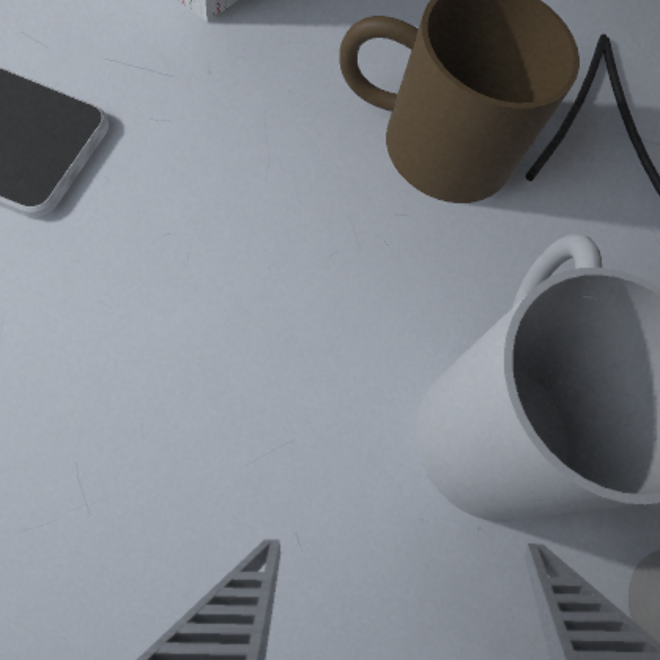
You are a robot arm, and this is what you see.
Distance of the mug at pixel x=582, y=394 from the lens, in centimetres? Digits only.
27

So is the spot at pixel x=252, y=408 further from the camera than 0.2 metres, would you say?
yes

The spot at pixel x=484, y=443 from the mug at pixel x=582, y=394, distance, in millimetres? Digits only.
92

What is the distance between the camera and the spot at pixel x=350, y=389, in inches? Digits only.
11

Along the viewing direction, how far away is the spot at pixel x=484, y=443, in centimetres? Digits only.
20

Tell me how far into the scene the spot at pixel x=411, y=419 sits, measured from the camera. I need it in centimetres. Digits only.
28

